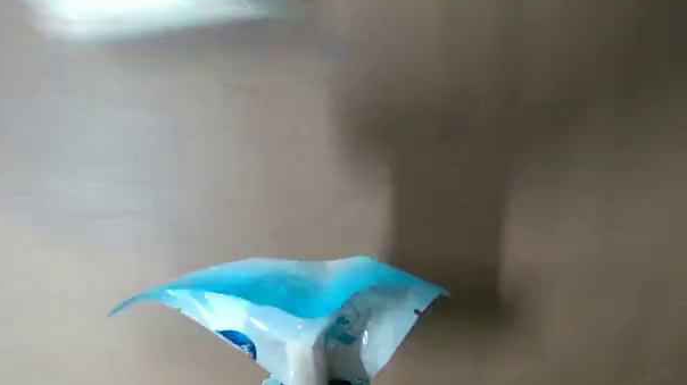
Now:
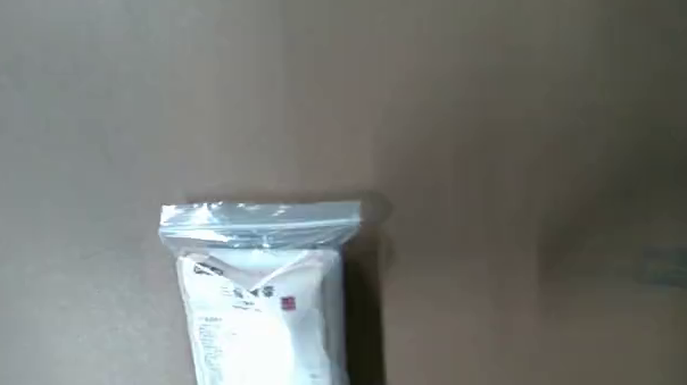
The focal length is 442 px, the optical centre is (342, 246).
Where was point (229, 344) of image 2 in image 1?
out of view
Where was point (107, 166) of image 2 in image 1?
out of view
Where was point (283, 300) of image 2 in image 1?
out of view
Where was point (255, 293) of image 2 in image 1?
out of view
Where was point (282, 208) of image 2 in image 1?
out of view
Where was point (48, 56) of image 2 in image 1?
out of view
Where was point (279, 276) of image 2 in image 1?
out of view
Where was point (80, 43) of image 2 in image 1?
out of view
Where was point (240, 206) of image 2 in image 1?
out of view
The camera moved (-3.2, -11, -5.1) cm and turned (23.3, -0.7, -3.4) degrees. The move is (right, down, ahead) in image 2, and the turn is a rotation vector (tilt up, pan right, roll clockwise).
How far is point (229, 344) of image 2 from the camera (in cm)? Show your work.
Same point in image 1: out of view, so can't triangulate
Depth ≈ 19.5 cm
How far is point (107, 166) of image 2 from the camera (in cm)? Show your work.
Same point in image 1: out of view, so can't triangulate
Depth ≈ 21.3 cm
